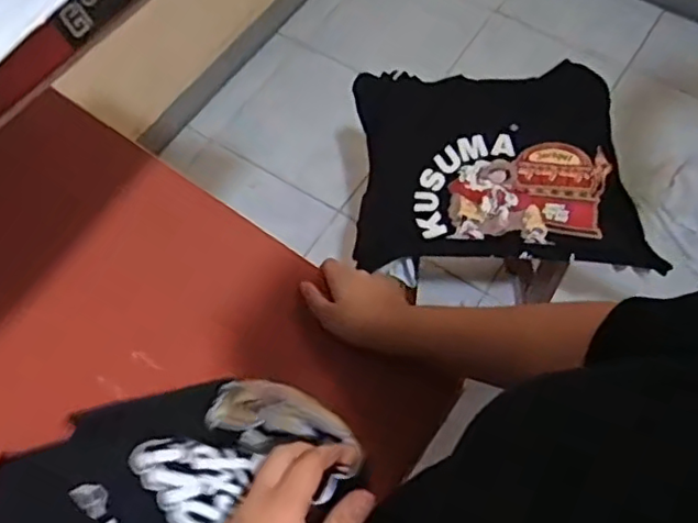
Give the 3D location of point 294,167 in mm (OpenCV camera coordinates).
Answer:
(-145, -248, 1800)

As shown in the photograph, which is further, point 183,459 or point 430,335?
point 430,335

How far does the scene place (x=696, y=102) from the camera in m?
1.487

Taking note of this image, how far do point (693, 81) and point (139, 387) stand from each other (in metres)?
1.372

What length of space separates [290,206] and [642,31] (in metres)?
0.961

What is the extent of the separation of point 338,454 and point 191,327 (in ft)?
0.859

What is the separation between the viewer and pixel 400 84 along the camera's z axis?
1091mm

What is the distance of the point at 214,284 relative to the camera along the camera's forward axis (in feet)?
2.128

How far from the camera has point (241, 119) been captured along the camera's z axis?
5.872ft

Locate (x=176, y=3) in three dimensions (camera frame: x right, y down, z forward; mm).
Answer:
(-411, -615, 1627)

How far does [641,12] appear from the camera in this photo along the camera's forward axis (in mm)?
1644

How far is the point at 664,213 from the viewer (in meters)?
1.391

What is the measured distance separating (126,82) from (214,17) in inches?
11.11

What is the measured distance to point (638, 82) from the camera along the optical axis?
1.501 m

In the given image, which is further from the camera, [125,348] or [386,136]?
[386,136]

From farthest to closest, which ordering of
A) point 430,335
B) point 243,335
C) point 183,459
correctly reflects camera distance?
point 243,335
point 430,335
point 183,459

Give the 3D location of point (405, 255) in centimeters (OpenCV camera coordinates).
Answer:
(7.9, -0.8, 96.3)

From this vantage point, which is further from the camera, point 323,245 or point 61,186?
point 323,245

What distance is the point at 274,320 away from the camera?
64.7cm

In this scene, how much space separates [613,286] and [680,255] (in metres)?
0.151

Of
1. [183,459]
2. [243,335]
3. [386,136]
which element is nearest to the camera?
[183,459]

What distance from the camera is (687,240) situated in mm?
1376

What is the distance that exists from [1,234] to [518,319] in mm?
615
